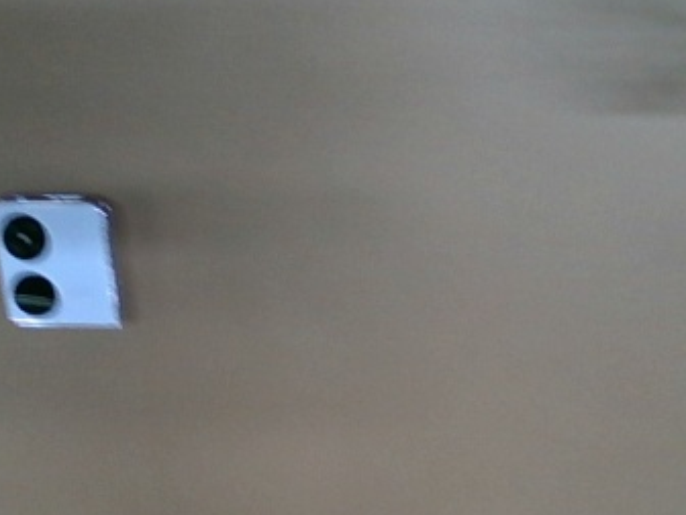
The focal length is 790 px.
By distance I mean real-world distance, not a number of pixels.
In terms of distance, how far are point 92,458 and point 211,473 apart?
0.088m

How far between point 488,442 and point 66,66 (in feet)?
1.171

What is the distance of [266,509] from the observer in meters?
0.565

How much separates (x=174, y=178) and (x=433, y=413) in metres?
0.227

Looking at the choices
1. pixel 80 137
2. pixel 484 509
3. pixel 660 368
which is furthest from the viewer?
pixel 484 509

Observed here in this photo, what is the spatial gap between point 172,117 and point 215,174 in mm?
42

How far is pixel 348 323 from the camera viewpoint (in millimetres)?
504

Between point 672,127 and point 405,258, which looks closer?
point 672,127

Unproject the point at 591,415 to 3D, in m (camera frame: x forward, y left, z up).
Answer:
(0.516, -0.159, -0.102)

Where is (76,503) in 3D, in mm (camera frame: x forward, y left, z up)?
(577, 200, -185)

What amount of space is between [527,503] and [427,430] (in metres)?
0.090

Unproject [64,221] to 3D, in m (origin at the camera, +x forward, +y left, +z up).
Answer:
(0.472, 0.170, 0.022)

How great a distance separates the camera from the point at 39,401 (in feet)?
1.786

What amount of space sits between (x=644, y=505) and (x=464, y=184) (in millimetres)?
259

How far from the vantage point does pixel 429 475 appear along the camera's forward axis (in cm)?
54.3

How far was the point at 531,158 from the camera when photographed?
0.455 meters

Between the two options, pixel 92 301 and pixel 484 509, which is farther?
pixel 484 509

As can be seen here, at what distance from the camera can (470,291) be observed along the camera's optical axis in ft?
1.604

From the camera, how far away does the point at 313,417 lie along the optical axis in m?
0.532

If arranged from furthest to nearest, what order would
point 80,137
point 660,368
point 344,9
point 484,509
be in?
point 484,509 → point 660,368 → point 80,137 → point 344,9

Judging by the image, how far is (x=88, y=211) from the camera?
1.540 feet

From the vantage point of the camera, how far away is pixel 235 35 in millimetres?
440

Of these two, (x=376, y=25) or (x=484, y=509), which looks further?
(x=484, y=509)
